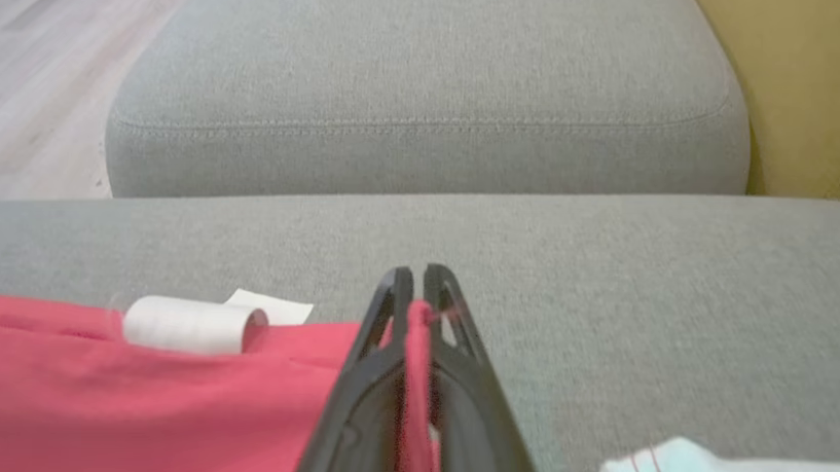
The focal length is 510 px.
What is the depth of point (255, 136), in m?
0.400
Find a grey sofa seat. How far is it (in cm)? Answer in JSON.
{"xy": [439, 39], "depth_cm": 40.9}
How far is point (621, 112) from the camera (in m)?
0.368
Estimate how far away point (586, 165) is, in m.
0.374
